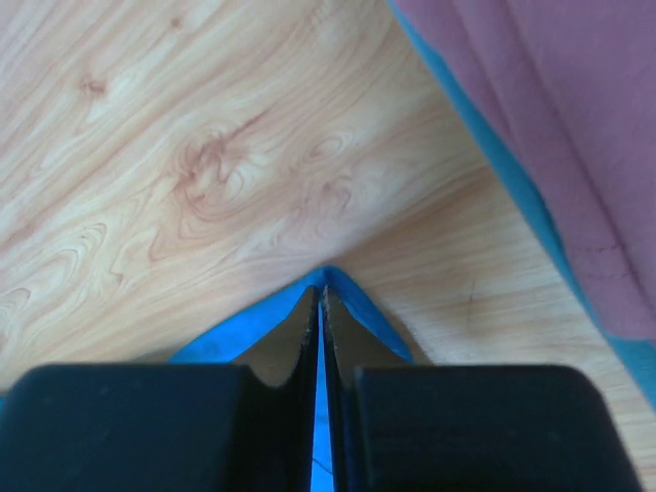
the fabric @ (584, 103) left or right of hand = right
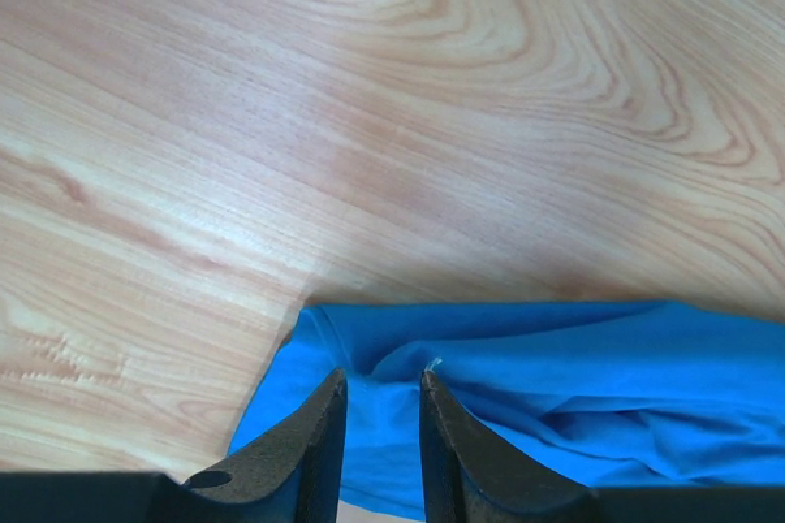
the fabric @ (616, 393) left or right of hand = right
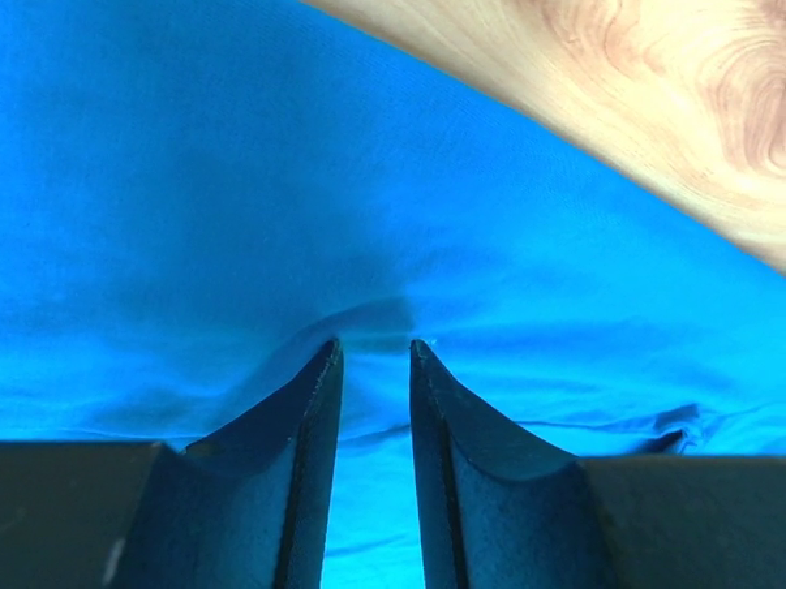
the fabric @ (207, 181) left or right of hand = left
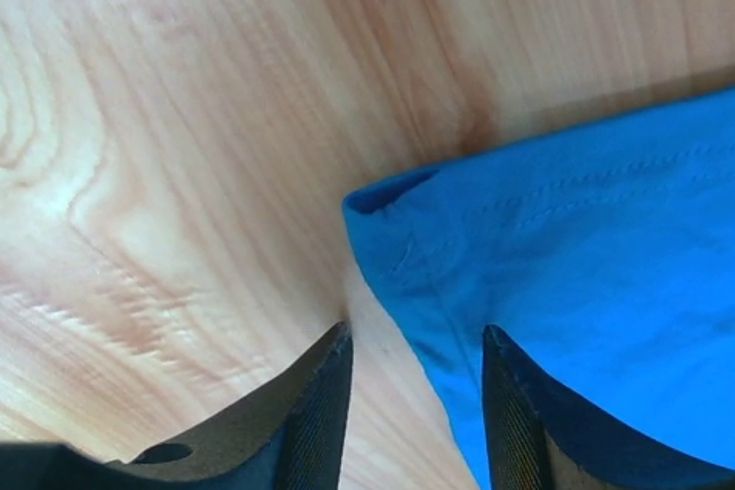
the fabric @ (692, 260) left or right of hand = right
